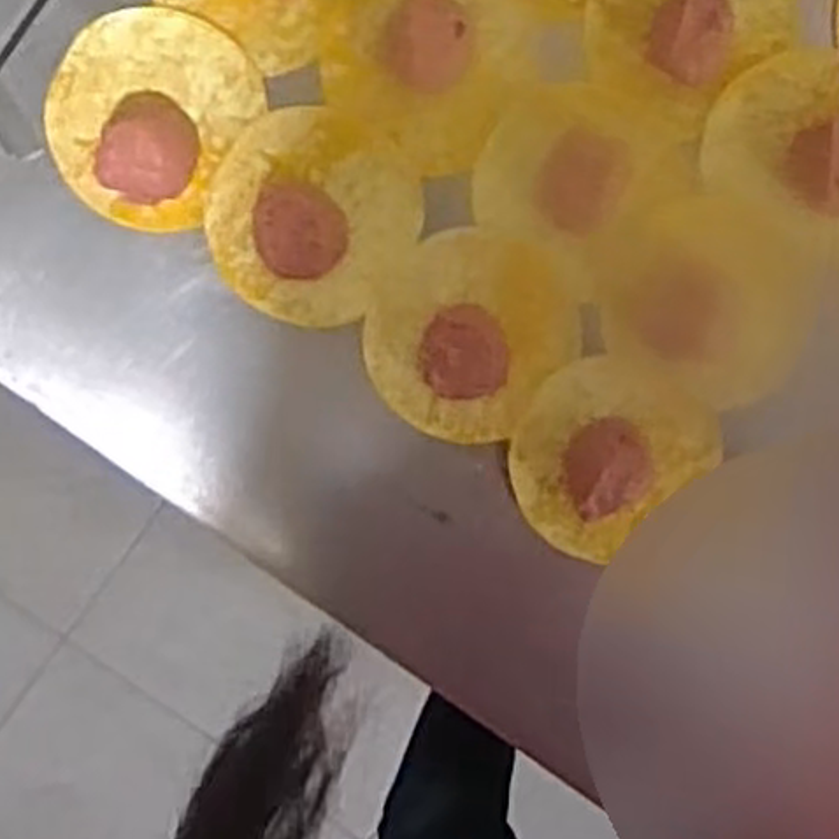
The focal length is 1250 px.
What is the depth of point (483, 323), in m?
0.482
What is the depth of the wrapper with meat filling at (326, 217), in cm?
48.4
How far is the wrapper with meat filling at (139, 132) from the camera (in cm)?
48.2
